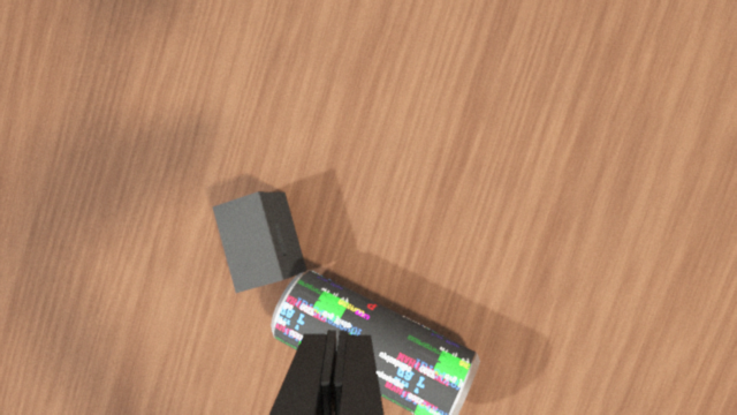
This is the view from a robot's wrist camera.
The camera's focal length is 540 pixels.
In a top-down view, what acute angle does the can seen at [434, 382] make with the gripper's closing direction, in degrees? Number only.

22

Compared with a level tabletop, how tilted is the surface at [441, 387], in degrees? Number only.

12

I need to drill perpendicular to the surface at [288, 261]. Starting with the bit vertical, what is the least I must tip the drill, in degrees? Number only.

90

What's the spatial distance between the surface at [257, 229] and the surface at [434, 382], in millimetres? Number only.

153

